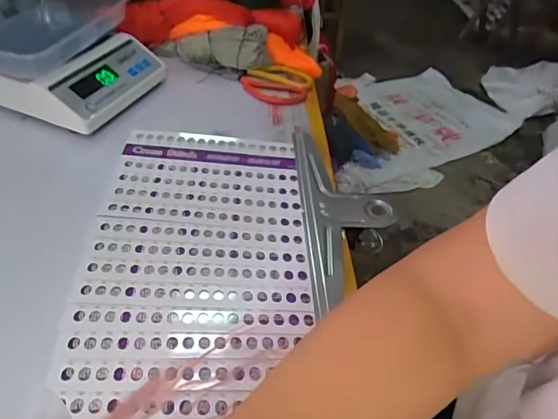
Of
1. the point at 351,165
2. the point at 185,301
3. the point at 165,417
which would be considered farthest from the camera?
the point at 351,165

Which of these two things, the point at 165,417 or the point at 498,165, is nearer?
the point at 165,417

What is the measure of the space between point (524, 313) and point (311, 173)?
0.323 meters

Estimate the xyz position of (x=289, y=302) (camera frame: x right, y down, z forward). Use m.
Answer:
(0.009, 0.085, 0.425)

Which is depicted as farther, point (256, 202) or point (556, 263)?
point (256, 202)

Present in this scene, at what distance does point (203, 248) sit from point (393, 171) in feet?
3.903

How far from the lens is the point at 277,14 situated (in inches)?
29.24

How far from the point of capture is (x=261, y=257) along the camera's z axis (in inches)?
18.11

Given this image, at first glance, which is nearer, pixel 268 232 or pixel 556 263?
pixel 556 263

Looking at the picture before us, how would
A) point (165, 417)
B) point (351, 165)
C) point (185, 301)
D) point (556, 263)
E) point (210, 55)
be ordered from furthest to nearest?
1. point (351, 165)
2. point (210, 55)
3. point (185, 301)
4. point (165, 417)
5. point (556, 263)

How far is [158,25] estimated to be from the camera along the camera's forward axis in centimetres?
72.4

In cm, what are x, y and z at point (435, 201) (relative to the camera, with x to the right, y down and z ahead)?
(50.0, -2.6, 152.5)

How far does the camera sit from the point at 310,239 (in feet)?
1.601

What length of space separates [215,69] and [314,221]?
0.353 m

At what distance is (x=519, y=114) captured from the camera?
1.834m

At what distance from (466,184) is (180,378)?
4.652 ft

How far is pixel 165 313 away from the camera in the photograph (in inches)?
15.84

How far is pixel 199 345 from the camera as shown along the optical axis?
383 millimetres

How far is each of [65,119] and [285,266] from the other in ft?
1.117

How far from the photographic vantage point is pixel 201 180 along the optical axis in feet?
1.762

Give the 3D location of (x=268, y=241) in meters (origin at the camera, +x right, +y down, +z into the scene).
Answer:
(-0.011, 0.033, 0.477)

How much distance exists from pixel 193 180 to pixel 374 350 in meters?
0.318

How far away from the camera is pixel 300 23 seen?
0.815m
